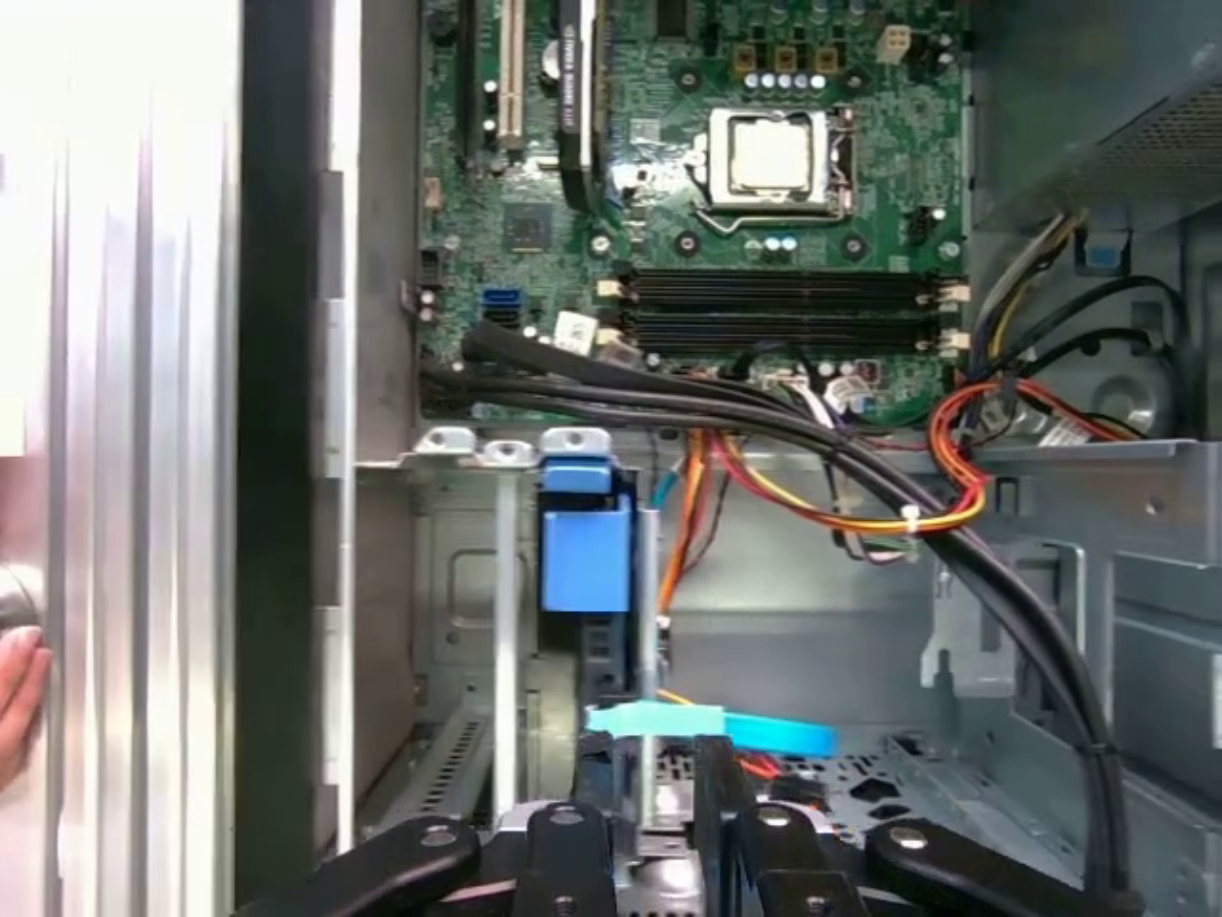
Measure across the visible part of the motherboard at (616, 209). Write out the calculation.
Actual size ≈ 24.3 cm
Edges: (423, 208), (964, 212)
Apparent size = sqrt((964 - 423)^2 + (212 - 208)^2) = 541 px
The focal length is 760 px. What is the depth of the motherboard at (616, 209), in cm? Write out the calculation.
Depth = focal length * actual size / apparent size = 760 * 24.3 / 541 = 34.1 cm
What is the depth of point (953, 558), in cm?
25.9
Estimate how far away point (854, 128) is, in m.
0.34
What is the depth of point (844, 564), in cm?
35.5
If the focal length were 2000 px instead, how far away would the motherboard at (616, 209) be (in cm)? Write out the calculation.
Depth = focal length * actual size / apparent size = 2000 * 24.3 / 541 = 89.8 cm
